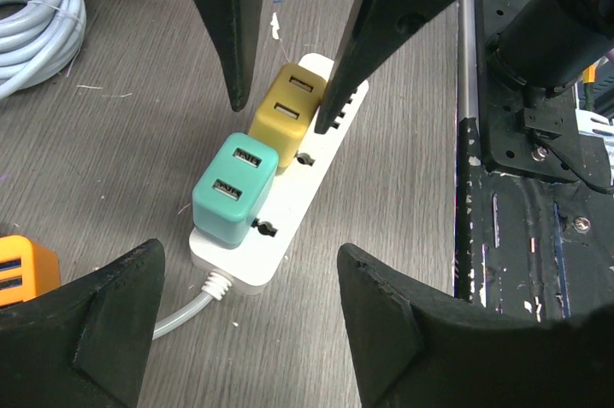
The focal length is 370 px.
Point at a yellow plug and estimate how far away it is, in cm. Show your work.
Location: (287, 108)
Opposite edges: (261, 102), (308, 126)
Size in pixels = √((308 − 261)² + (126 − 102)²) = 53 px
Real size ≈ 2.4 cm
Distance from the camera = focal length × real size / size in pixels = 370 × 2.4 / 53 = 16.8 cm
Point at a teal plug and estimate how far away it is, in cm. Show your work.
Location: (233, 188)
Opposite edges: (207, 235), (259, 142)
Size in pixels = √((259 − 207)² + (235 − 142)²) = 107 px
Real size ≈ 4.9 cm
Distance from the camera = focal length × real size / size in pixels = 370 × 4.9 / 107 = 16.9 cm
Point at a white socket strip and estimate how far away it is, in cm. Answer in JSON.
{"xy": [247, 263], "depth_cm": 18.8}
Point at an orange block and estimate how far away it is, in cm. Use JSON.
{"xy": [3, 271], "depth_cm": 17.9}
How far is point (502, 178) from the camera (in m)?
0.26
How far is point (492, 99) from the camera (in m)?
0.27
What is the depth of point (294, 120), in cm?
16.9
